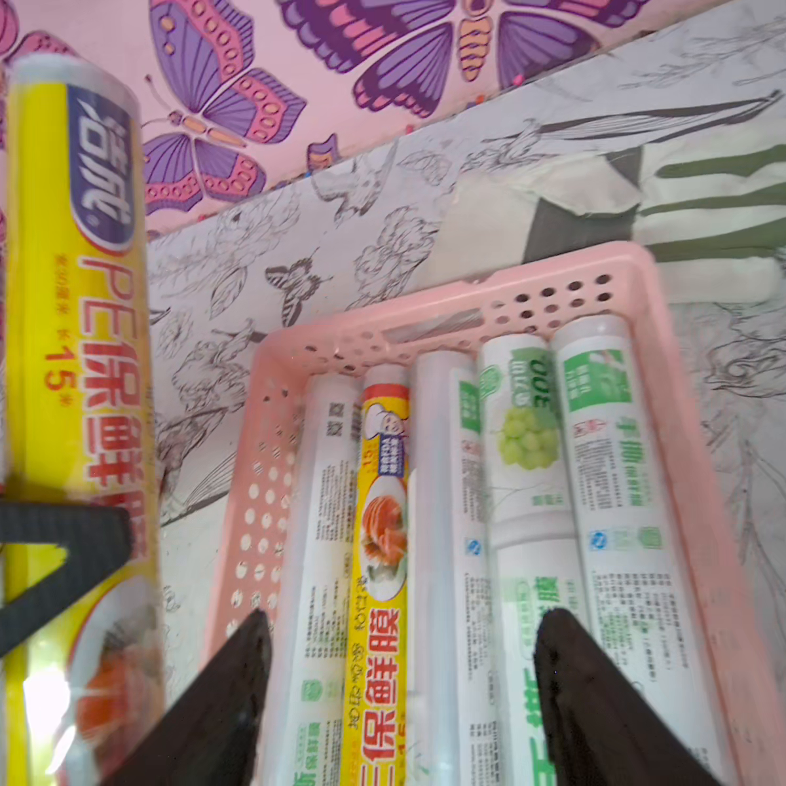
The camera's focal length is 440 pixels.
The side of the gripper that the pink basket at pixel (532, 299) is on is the right.
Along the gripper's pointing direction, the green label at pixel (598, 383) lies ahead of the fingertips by 156 millimetres.
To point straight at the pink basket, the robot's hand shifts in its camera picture up.
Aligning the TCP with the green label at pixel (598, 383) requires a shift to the right.
